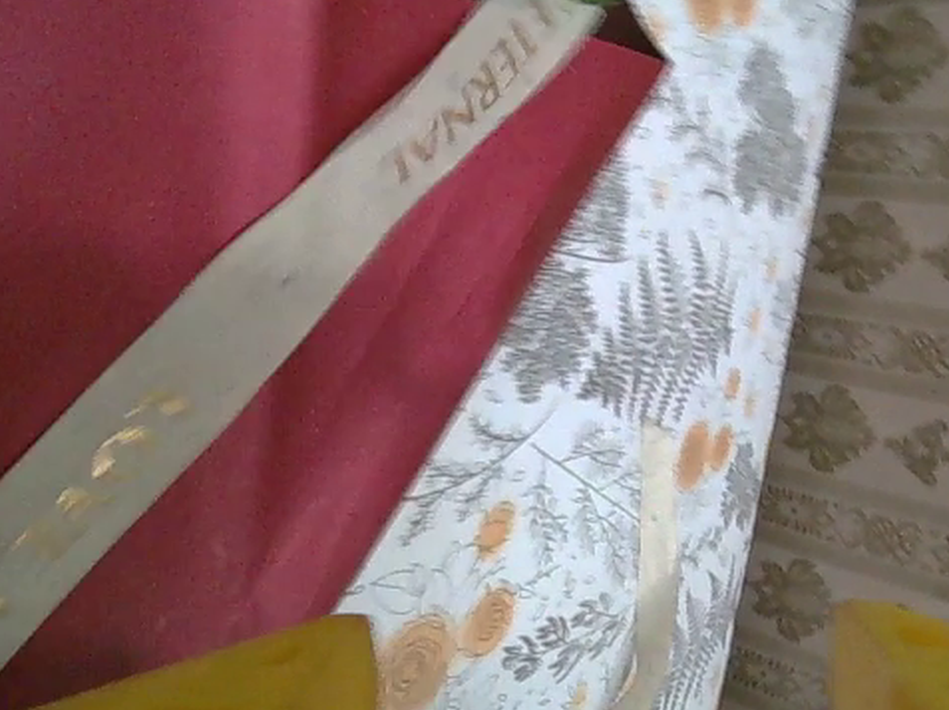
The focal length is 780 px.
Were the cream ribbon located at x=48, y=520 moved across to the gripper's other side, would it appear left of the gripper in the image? no
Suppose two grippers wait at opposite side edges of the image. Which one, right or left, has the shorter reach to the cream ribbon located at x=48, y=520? left
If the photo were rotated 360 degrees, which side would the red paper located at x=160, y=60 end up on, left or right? left
